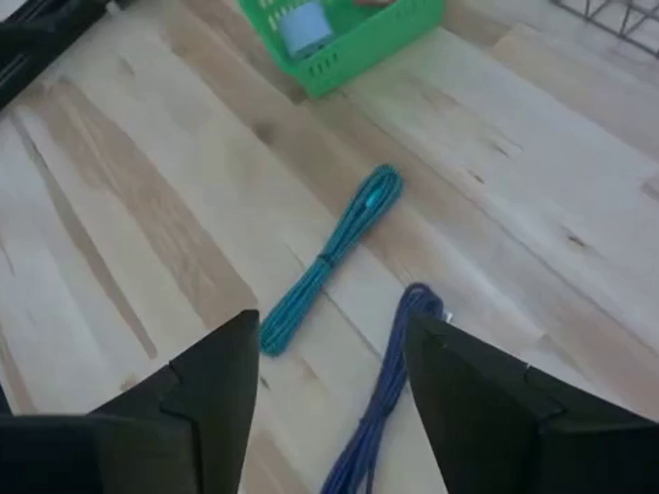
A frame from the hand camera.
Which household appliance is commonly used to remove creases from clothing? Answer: An iron.
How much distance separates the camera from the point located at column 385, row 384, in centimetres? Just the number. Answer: 29.4
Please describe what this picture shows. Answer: The picture shows a wooden surface viewed from above, with bundled cords lying between dark gripper fingers and a plastic basket near the top edge.
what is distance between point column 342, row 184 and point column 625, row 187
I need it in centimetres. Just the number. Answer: 19.2
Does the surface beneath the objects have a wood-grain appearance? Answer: Yes, the surface has a wood-grain appearance.
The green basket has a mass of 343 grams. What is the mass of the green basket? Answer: The mass of the green basket is 343 grams.
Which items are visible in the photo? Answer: A teal bundle of cord, a dark-blue bundle of cord, a green basket, part of a wire rack and two black gripper fingers are visible.
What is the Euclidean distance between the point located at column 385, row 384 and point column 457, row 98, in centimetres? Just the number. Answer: 22.6
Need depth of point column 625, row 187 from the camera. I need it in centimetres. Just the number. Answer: 31.0
